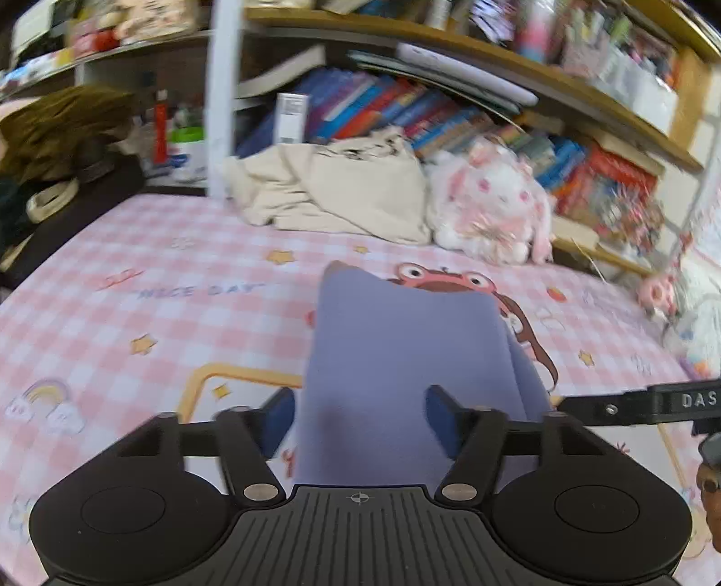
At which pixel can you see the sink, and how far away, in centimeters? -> not found
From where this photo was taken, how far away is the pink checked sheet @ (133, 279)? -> 33.1 centimetres
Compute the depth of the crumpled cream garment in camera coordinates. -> 49.1 centimetres
